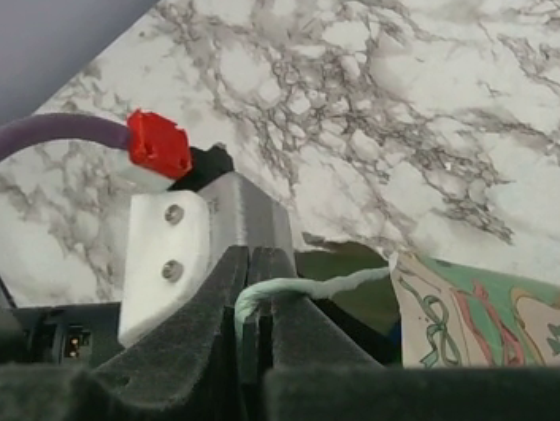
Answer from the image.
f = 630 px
how far is the point at 459,105 from the point at 149,167 in real life
Report lengths in inches.
Answer: About 18.4 in, straight-line.
Of the point at 175,247 and the point at 459,105, which sits deeper in the scene?
Answer: It would be the point at 459,105.
In three-dimensional space, how far apart are the point at 243,35 and the point at 73,259, in inches?
Answer: The distance is about 12.4 in.
How far from the camera would you say the point at 73,259 is, in inches?
Answer: 25.9 in from the camera.
Figure out whether the point at 149,167 or the point at 180,363 is nearer the camera.
Answer: The point at 180,363, I think.
The point at 243,35 — depth, in inches?
Answer: Looks like 28.4 in.
For the log: distance between the point at 73,88 and the point at 175,247, in inches?
Answer: Around 26.7 in, point to point.
How far away does the point at 73,88 sit from the point where this was shot, in inches?
Answer: 30.9 in, roughly.
